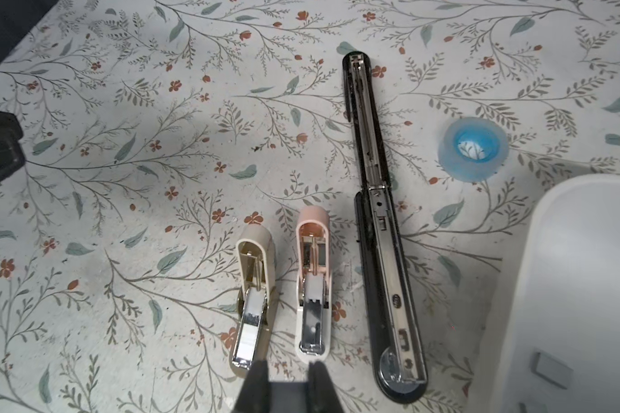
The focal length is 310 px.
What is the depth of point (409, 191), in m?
0.274
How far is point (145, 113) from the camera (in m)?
0.358
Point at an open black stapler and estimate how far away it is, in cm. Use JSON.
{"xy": [384, 240], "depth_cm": 23.2}
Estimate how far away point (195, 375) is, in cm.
24.3
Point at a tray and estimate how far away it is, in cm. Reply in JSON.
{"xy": [567, 240], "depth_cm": 23.0}
